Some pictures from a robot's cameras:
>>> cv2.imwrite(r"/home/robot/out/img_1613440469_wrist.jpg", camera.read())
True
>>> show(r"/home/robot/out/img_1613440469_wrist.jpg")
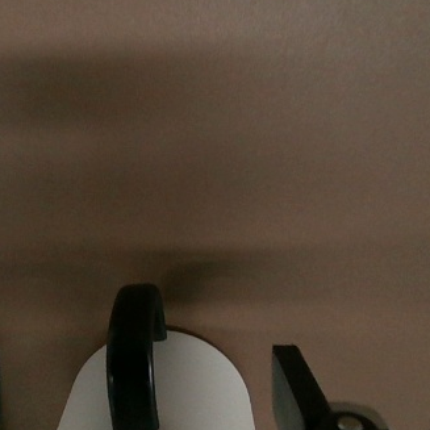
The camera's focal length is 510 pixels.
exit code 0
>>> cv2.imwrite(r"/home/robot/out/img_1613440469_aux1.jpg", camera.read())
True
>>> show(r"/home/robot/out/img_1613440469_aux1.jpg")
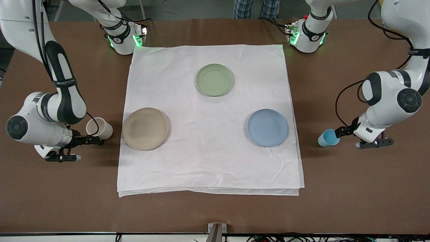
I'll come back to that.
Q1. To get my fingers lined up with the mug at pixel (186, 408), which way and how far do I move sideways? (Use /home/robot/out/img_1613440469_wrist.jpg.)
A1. Right: 18mm

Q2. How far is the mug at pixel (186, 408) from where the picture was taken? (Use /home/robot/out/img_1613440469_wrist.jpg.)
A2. 192mm

